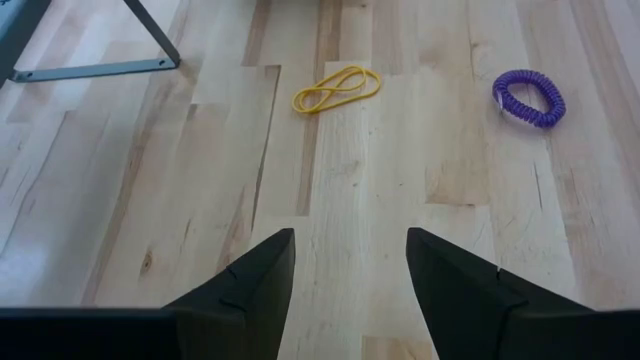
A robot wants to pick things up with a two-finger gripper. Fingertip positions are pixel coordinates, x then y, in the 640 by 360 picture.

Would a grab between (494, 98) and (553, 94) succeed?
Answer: No

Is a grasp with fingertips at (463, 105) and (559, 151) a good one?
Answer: No

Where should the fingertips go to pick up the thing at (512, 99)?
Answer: [[481, 80], [578, 120]]

